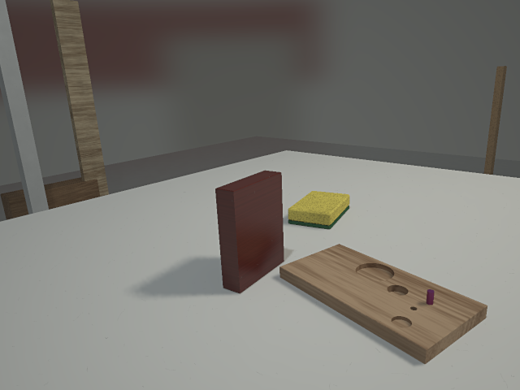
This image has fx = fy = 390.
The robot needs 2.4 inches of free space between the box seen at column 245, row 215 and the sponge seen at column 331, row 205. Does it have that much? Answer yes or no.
yes
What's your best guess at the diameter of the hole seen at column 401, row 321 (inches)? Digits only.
0.7
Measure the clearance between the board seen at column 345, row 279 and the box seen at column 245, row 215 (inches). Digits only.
0.6
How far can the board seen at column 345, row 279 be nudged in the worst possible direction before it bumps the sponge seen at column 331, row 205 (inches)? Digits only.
3.1
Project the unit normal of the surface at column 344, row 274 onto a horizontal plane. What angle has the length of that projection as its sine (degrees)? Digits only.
0
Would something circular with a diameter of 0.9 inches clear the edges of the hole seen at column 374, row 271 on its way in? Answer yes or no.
yes
